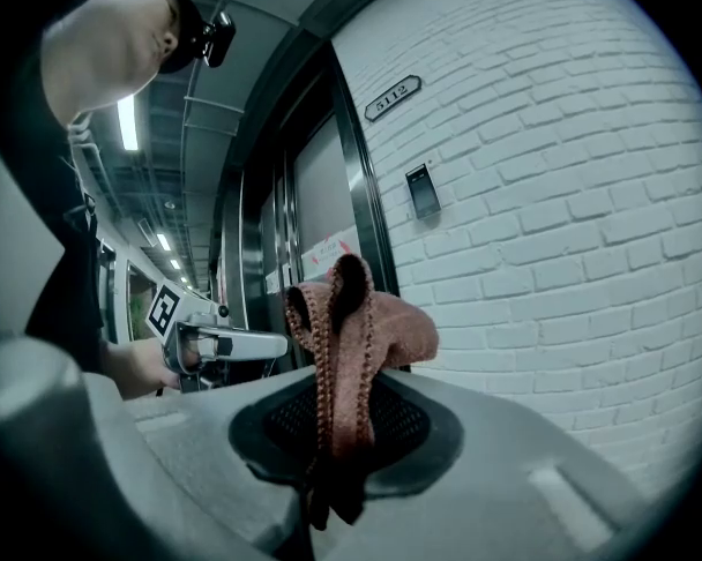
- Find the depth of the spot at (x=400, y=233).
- 524 mm.
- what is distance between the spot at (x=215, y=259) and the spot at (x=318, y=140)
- 5167 mm.
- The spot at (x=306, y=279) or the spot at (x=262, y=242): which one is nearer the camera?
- The spot at (x=306, y=279).
